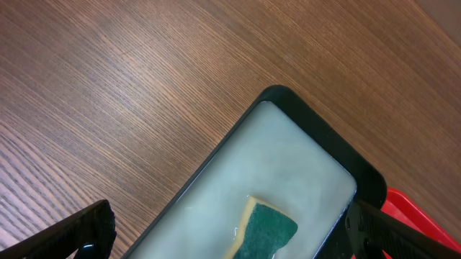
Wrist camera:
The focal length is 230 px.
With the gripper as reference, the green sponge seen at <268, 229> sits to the right.
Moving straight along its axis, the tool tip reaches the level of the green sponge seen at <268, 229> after 10.0 centimetres.
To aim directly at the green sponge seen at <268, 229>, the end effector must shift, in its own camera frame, down.
